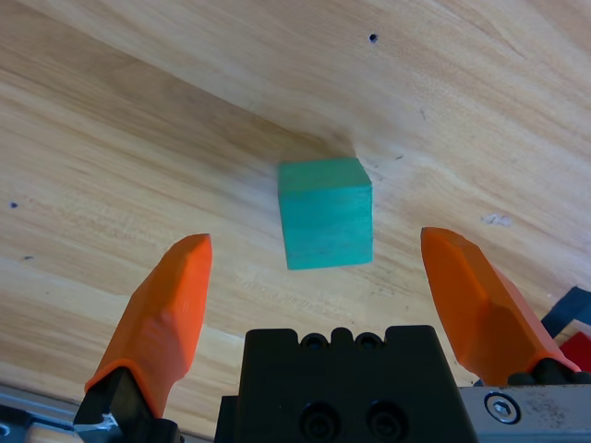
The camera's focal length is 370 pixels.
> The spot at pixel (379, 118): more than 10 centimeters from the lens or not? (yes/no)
yes
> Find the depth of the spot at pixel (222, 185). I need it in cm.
about 19.4 centimeters
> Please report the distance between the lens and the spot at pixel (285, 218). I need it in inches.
about 6.2 inches
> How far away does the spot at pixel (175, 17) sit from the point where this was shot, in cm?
about 15.8 centimeters
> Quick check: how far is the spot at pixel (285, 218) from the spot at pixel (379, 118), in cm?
about 7.1 centimeters
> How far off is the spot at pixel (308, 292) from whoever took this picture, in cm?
about 22.8 centimeters
